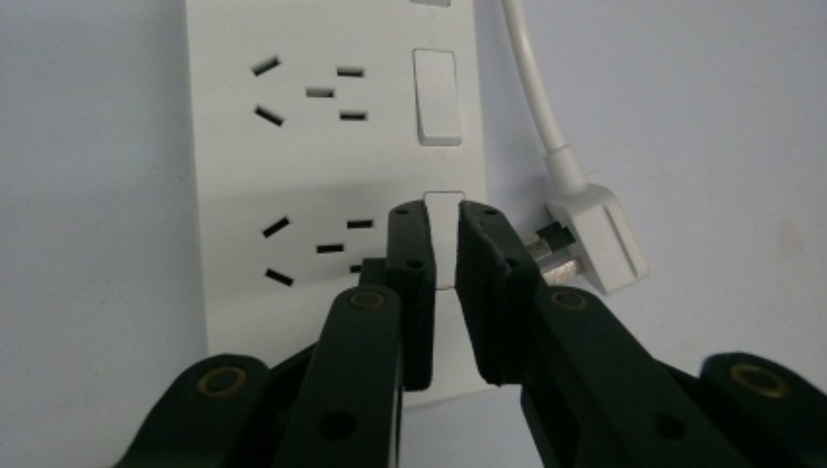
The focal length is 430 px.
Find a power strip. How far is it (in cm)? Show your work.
Position in the image: (336, 125)
Opposite edges: (199, 200), (484, 200)
Size in pixels = 484 - 199 = 285 px
Physical size: about 8.1 cm
Depth = focal length * physical size / size in pixels = 430 * 8.1 / 285 = 12.2 cm
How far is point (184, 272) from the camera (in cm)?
12.8
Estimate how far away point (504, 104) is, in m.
0.165
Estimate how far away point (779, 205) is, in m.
0.214
